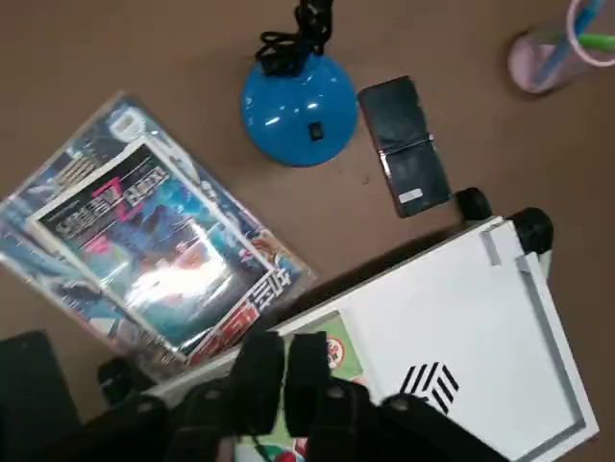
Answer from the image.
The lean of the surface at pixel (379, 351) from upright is 89°.
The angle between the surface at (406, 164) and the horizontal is 1°.
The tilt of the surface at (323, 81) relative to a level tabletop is 9°.
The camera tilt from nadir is 11°.
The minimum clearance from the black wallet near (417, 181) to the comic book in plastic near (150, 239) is 17.1 cm.
